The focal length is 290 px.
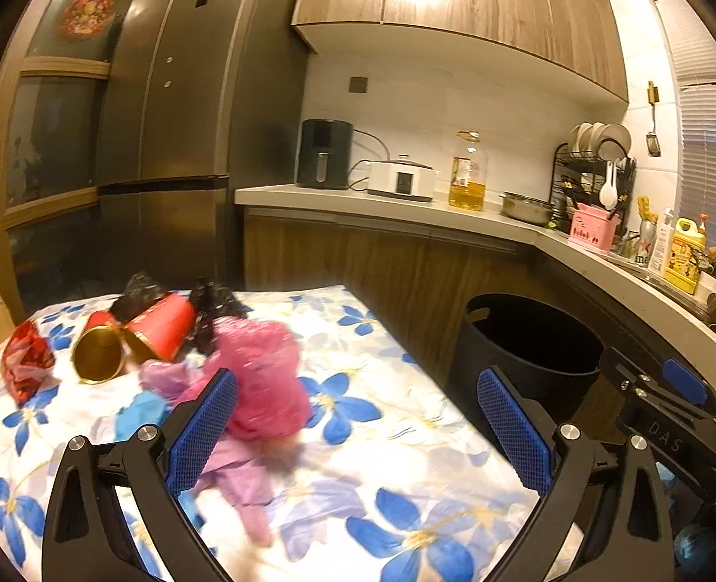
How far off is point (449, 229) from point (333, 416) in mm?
727

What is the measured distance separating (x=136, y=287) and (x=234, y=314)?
155mm

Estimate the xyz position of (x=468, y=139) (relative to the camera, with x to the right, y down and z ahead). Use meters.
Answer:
(0.465, -0.638, 1.041)

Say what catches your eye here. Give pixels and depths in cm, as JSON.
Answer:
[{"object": "pink bag", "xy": [266, 379], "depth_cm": 16.6}]

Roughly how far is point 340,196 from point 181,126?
0.583 meters

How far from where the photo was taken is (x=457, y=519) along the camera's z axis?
0.166 metres

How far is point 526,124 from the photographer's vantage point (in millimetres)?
1118

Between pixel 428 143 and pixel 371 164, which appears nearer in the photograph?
pixel 371 164

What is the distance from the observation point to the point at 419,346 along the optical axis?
3.317ft

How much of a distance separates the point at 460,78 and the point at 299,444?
1.575 metres

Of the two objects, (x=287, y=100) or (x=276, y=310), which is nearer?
(x=276, y=310)

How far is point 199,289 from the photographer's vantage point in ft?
1.138

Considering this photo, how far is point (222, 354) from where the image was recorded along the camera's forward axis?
0.527 ft

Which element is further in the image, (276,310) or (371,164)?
(371,164)

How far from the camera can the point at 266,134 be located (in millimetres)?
987

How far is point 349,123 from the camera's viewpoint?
3.633ft

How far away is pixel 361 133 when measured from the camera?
1.258m

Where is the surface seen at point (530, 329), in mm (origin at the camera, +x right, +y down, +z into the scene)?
(302, 67, 443)
